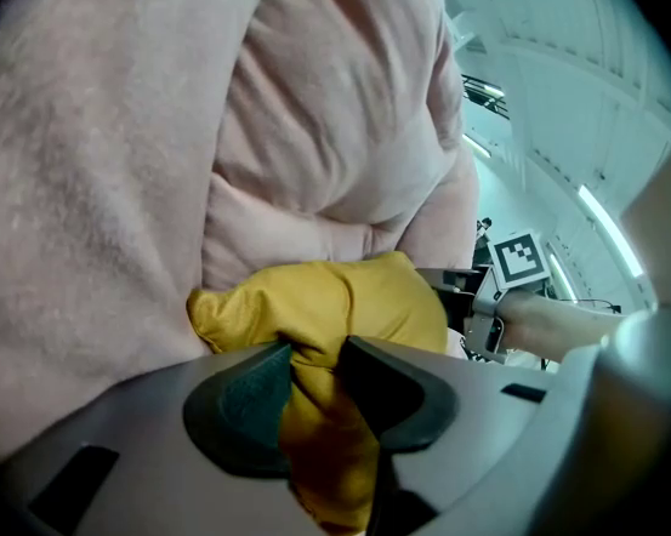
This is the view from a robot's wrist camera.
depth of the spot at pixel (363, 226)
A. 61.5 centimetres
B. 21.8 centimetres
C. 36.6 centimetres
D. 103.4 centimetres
B. 21.8 centimetres
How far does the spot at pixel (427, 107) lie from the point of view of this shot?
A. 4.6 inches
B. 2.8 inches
A. 4.6 inches
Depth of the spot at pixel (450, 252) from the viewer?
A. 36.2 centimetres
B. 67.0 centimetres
A. 36.2 centimetres
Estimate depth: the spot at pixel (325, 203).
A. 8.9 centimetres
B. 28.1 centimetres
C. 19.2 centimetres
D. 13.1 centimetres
D. 13.1 centimetres
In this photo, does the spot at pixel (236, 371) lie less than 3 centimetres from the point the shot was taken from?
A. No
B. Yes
A. No
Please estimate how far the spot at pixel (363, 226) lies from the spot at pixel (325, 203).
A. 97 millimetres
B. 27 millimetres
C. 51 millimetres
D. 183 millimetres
A. 97 millimetres
